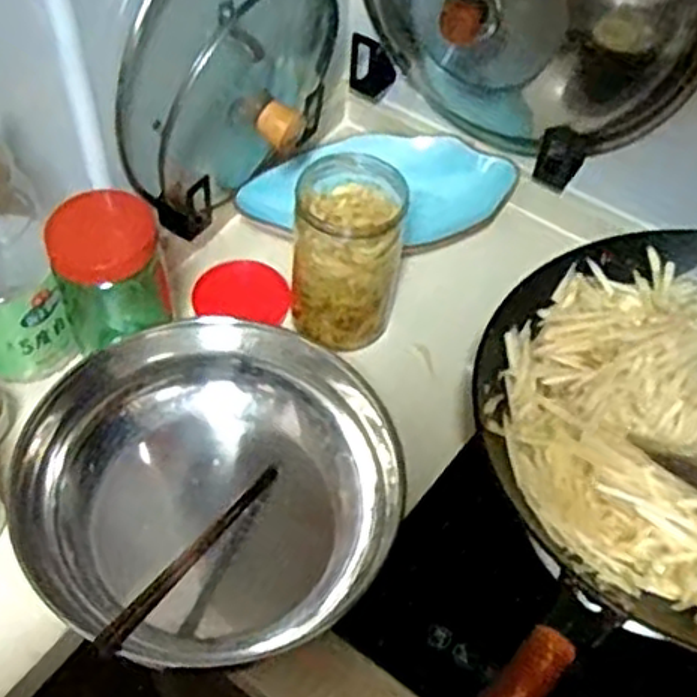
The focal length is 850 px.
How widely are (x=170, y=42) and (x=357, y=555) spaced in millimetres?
455

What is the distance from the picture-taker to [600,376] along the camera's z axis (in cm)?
64.6

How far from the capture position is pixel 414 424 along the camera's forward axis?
0.92 meters

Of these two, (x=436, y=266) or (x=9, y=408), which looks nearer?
(x=9, y=408)

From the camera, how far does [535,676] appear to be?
48.2 cm

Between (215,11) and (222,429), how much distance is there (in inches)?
14.36

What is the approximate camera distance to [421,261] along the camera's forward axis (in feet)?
2.96

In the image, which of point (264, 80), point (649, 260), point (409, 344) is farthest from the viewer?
point (409, 344)

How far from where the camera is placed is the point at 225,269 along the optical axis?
861 millimetres

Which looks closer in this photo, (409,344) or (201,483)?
(201,483)

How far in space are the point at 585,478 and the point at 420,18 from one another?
1.652ft

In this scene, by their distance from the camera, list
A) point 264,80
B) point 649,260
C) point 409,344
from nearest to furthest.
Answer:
point 649,260, point 264,80, point 409,344

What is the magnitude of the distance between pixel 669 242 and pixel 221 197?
425mm

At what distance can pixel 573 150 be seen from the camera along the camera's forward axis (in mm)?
866

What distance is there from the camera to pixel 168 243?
0.85 metres

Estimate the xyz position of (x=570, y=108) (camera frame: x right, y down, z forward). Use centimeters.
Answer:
(20.5, -22.4, 85.0)

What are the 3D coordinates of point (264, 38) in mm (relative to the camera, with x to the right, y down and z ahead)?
(-84, -296, 830)

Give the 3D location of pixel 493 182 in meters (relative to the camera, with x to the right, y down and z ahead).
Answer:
(0.147, -0.171, 0.921)

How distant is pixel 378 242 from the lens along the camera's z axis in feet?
2.42

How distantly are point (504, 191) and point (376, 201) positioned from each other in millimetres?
209

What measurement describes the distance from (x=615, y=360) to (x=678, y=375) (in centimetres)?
4.8

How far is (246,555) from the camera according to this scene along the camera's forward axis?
73.0 cm
